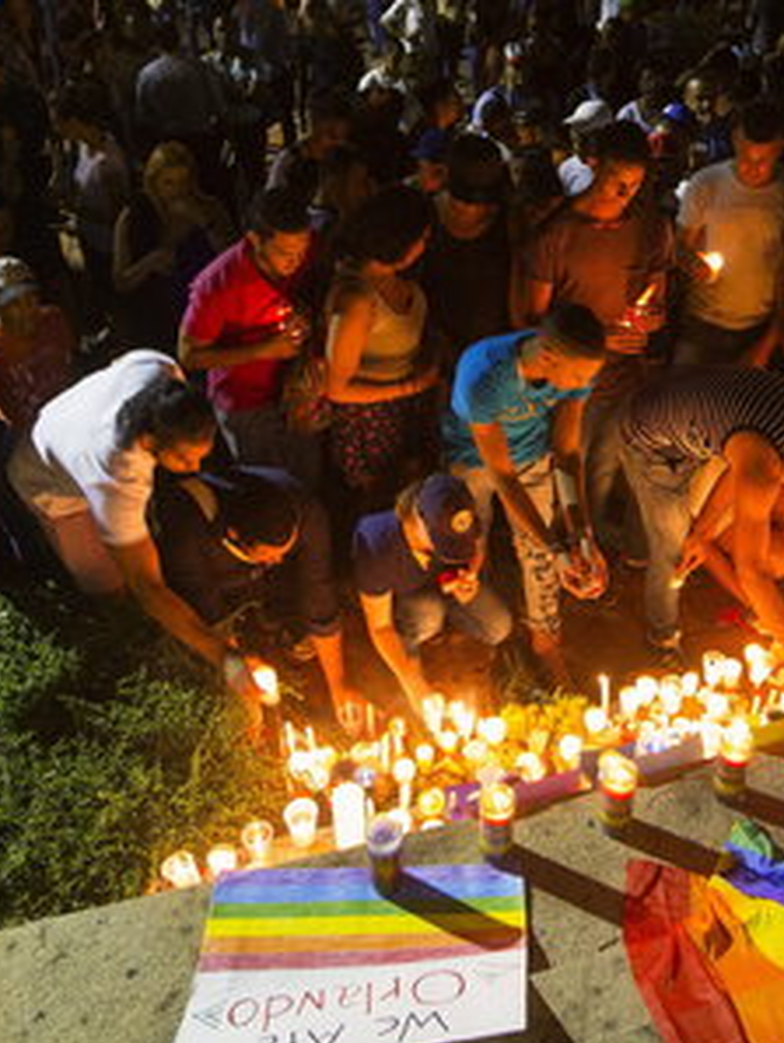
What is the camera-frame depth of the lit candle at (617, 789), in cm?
336.7
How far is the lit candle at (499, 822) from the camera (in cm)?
322.7
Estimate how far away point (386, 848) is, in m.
3.021
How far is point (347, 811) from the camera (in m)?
3.537
